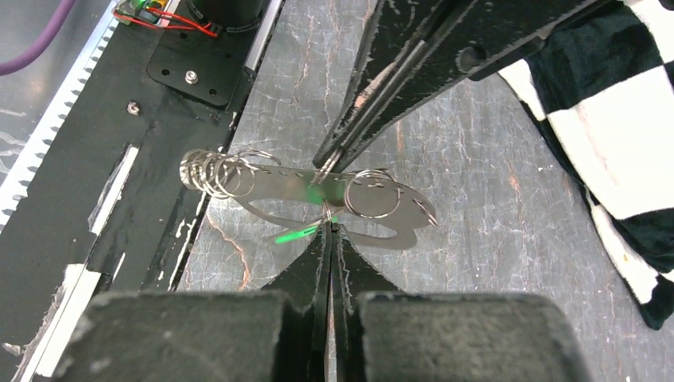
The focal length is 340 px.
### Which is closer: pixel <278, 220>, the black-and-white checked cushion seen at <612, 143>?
Pixel <278, 220>.

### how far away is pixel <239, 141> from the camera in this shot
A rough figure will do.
About 0.31 m.

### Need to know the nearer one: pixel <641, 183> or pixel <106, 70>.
Pixel <106, 70>.

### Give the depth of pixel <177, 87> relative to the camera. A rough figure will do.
About 0.29 m.

